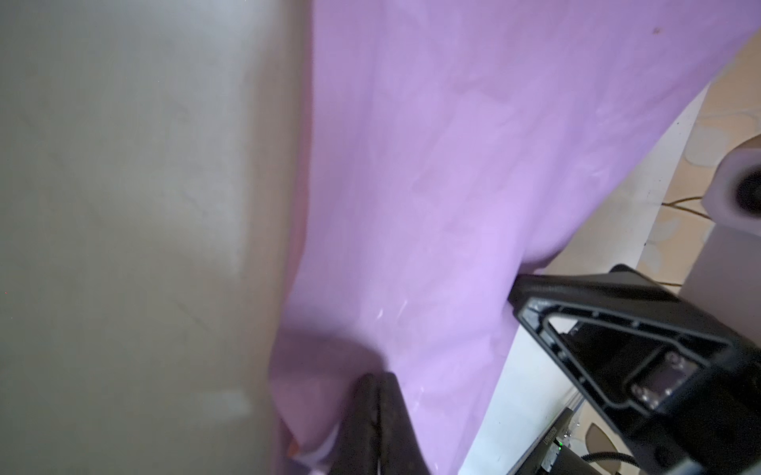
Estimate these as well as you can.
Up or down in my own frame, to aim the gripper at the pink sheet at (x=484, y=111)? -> Up.
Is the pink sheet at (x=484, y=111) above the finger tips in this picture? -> Yes.
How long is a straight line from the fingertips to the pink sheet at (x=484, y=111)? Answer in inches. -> Roughly 3.5 inches.
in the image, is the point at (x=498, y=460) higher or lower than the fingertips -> Lower.
